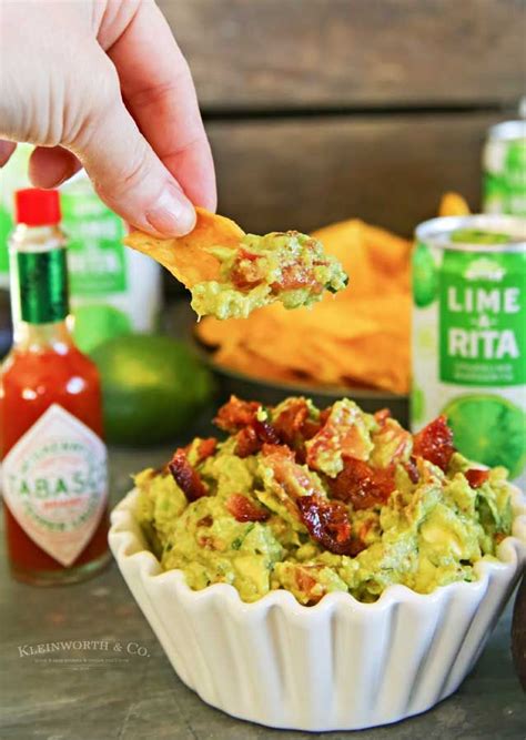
- How long do you think the guacamole dip at [322, 504] is, in cm? Tell me briefly.
- The object referred to as the guacamole dip at [322, 504] is roughly 13.0 cm long.
- Quick one: depth of the bowl of tortilla chips at [331, 328], in cm? Tell me briefly.
- The camera sees the bowl of tortilla chips at [331, 328] at a depth of 86.6 cm.
- Find the true width of the lime at [150, 388]. Report lengths in cm. Tell me briefly.
- The estimated width of the lime at [150, 388] is 5.7 cm.
